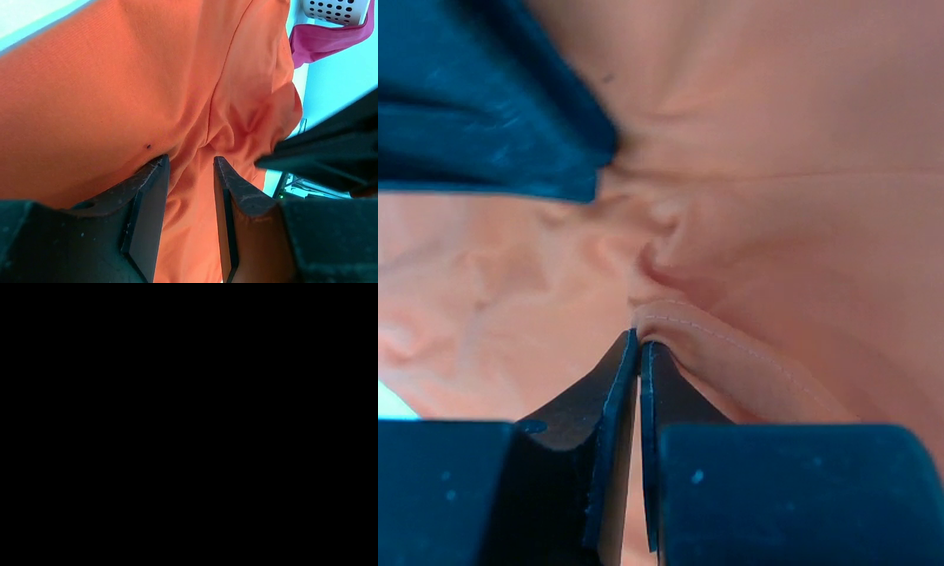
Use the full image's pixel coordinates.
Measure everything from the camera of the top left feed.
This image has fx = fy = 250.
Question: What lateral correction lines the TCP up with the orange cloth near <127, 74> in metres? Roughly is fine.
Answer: Should be 0.03 m to the left.

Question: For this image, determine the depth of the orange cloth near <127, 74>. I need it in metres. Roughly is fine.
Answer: About 0.11 m from the camera.

